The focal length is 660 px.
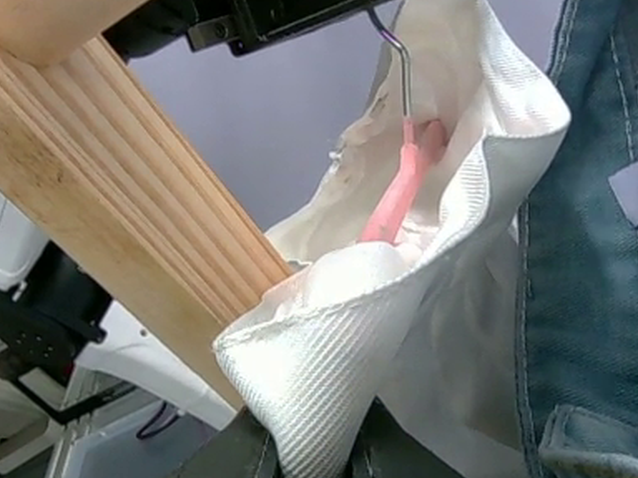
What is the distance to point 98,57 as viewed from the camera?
150 mm

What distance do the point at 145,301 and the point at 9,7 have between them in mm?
65

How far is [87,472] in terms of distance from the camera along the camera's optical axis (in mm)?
981

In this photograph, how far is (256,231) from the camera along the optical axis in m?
0.186

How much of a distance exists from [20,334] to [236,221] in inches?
17.01

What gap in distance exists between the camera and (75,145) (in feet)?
0.431

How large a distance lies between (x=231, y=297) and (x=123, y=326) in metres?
0.445

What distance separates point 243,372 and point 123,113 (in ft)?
0.242

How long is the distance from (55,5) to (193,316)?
70 millimetres

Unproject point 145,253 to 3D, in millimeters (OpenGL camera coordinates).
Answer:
(-37, -3, -140)

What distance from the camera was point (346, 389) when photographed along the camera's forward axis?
10.4 cm

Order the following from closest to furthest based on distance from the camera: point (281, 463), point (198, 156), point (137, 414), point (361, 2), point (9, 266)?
point (281, 463), point (198, 156), point (361, 2), point (9, 266), point (137, 414)

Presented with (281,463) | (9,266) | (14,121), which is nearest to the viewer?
(281,463)

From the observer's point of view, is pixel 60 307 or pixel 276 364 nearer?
pixel 276 364

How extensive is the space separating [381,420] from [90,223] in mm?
72

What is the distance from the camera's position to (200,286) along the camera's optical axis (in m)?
0.151

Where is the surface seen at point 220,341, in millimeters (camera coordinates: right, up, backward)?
(-17, -18, -112)

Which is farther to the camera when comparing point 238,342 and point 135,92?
point 135,92

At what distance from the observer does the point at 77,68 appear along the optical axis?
0.141 m

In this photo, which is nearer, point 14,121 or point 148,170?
point 14,121

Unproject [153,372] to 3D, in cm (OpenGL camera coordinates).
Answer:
(-14.7, -11.9, -57.6)

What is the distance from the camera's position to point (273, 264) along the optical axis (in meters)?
0.187

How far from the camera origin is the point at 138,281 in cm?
14.4
